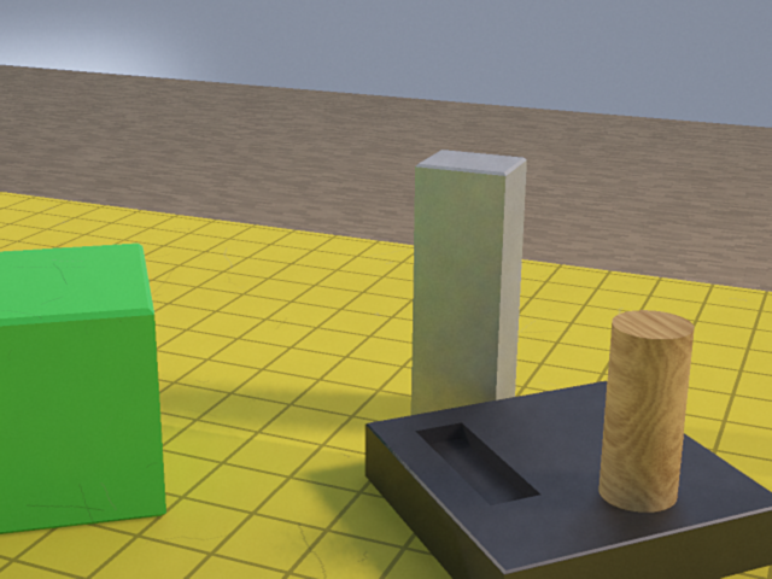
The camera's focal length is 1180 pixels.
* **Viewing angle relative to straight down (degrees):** 71
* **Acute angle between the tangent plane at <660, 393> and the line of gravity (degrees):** 0
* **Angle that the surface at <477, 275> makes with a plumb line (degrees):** 0
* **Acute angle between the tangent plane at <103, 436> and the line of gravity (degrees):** 0
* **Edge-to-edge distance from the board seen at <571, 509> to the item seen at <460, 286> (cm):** 0.7
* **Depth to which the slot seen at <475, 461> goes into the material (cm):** 0.5
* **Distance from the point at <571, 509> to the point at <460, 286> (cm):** 8.7
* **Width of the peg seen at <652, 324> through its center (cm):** 2.0
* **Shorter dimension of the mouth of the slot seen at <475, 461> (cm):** 1.5
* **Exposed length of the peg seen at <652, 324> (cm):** 4.6
